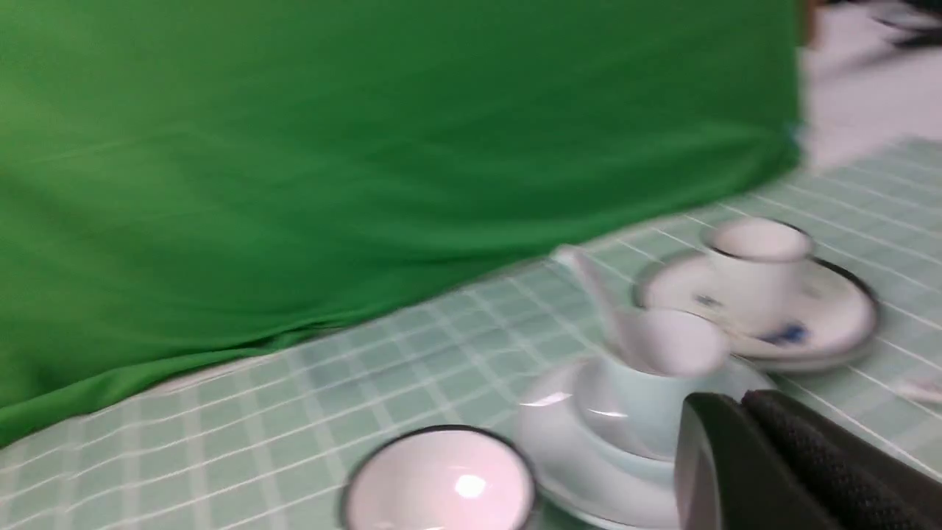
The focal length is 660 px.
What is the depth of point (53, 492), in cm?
49.7
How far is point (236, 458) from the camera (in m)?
0.51
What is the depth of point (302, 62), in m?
0.57
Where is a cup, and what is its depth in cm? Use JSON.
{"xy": [760, 249], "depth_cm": 54.5}
